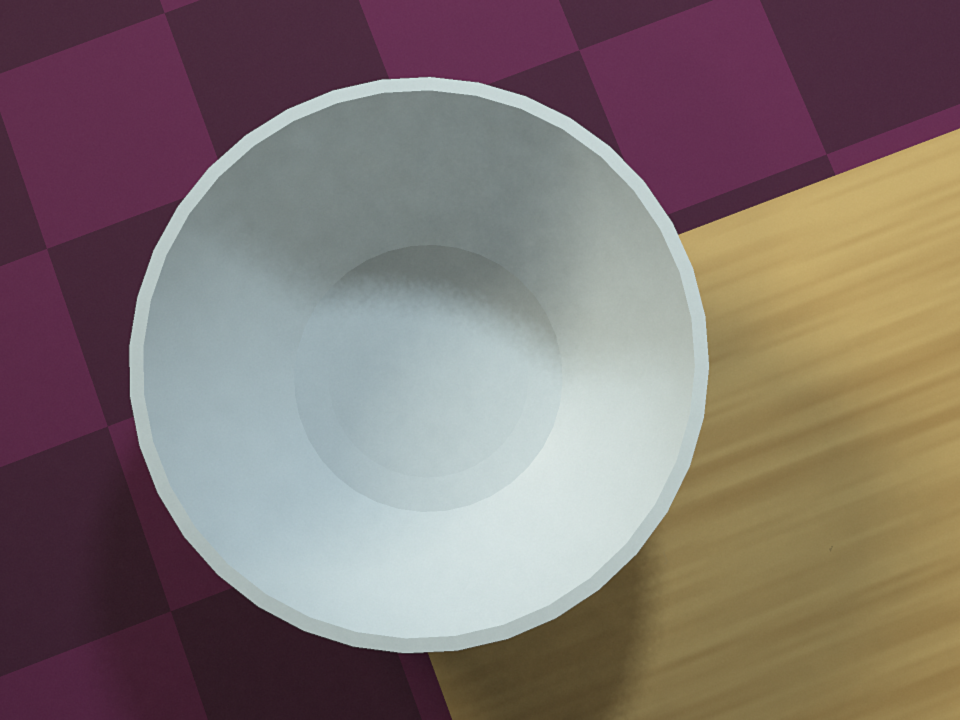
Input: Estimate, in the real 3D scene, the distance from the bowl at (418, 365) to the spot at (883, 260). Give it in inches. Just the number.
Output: 5
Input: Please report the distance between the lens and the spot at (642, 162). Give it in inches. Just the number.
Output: 12
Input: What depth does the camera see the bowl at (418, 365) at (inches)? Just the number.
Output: 12
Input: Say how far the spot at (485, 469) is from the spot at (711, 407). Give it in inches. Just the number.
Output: 2
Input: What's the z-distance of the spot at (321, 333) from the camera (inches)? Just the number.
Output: 12
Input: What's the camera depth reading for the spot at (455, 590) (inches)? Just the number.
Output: 11
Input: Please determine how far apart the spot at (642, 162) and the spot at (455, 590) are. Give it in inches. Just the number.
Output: 5
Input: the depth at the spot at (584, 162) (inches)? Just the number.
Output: 11
